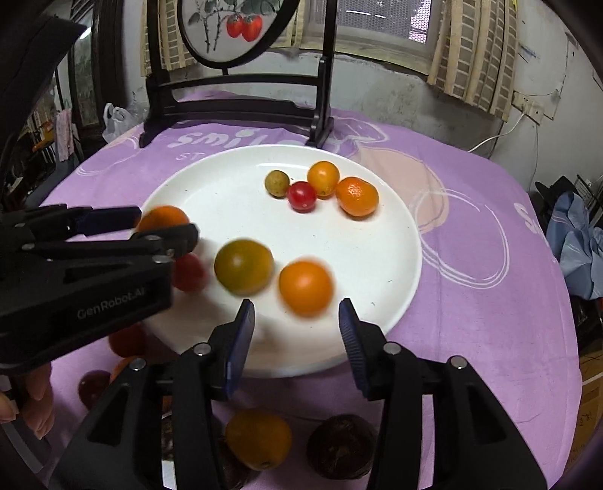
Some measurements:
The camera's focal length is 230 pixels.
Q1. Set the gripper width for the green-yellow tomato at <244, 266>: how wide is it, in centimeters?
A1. 4.2 centimeters

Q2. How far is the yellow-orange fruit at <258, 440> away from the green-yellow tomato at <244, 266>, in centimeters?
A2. 10.7 centimeters

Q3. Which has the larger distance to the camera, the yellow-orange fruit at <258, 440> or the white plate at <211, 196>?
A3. the white plate

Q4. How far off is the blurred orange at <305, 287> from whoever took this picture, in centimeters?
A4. 14.0 centimeters

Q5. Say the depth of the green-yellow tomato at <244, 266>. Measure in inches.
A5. 5.9 inches

